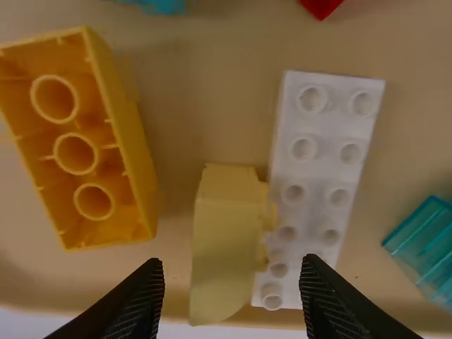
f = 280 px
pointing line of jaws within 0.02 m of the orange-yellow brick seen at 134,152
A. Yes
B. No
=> B.
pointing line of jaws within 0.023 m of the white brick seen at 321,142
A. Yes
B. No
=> B.
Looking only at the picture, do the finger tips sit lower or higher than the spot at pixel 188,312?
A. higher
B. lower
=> A.
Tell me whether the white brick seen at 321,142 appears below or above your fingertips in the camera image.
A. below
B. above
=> B.
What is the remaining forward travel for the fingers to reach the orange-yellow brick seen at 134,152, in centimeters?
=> 1.4 cm.
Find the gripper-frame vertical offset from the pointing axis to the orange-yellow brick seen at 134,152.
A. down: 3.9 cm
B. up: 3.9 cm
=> B.
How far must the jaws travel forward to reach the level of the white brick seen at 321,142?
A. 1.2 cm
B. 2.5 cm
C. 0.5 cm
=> B.
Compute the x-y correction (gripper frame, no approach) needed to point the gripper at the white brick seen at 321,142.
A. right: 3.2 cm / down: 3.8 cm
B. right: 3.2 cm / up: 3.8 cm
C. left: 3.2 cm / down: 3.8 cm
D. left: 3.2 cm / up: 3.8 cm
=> B.
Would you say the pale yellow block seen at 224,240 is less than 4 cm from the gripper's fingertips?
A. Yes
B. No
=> A.
